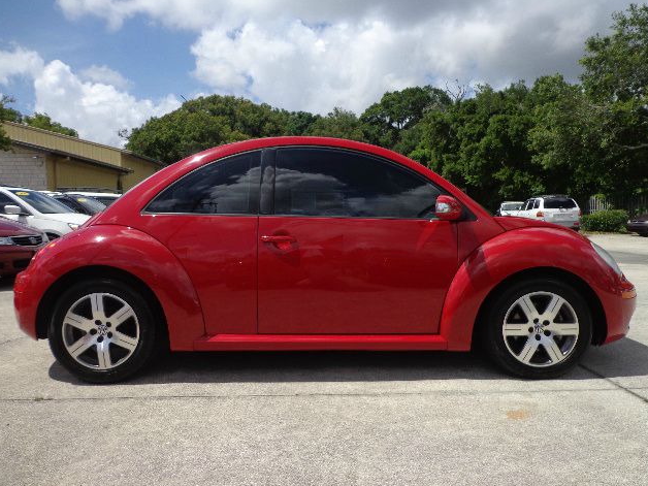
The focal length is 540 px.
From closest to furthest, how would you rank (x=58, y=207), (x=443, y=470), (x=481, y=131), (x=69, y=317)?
1. (x=443, y=470)
2. (x=69, y=317)
3. (x=58, y=207)
4. (x=481, y=131)

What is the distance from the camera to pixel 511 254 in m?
3.67

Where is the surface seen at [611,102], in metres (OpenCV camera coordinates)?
(13.69, -6.69, 25.84)

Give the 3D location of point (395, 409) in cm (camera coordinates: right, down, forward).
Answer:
(43, 100, 327)

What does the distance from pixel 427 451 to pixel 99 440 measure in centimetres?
171

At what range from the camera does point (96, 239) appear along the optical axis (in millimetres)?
3638

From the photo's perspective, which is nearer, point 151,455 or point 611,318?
point 151,455

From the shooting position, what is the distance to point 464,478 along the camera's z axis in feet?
8.09

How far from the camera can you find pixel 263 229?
3.66 m

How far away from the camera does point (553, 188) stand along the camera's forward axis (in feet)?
112

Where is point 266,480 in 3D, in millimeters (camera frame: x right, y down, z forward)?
(-259, 1072, 2459)

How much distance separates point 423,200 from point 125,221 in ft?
6.77

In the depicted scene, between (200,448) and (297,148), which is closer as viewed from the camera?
(200,448)

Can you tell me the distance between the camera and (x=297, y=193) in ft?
12.3

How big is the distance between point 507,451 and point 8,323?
17.0 ft

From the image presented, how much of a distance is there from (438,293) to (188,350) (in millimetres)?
1744

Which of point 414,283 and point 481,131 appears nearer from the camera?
point 414,283

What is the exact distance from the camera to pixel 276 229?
3664 millimetres

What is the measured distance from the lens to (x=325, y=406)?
10.9ft

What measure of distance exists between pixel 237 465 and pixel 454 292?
1845 millimetres

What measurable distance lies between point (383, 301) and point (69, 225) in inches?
332

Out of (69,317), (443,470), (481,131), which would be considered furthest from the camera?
(481,131)

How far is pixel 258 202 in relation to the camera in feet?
12.2
